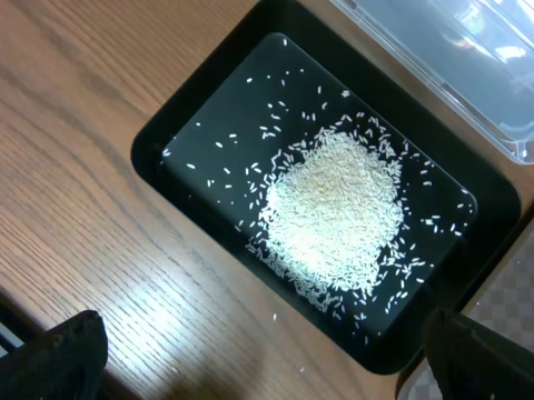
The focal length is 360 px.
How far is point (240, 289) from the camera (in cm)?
30.8
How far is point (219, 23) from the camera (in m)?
0.324
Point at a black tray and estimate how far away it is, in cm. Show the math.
Location: (217, 107)
Endpoints: (198, 70), (466, 300)
Span in pixels = sqrt((466 - 198)^2 + (300 - 70)^2) = 353 px
True span ≈ 28.6 cm
Distance = focal length * true span / span in pixels = 360 * 28.6 / 353 = 29.2 cm
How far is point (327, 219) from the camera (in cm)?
31.2
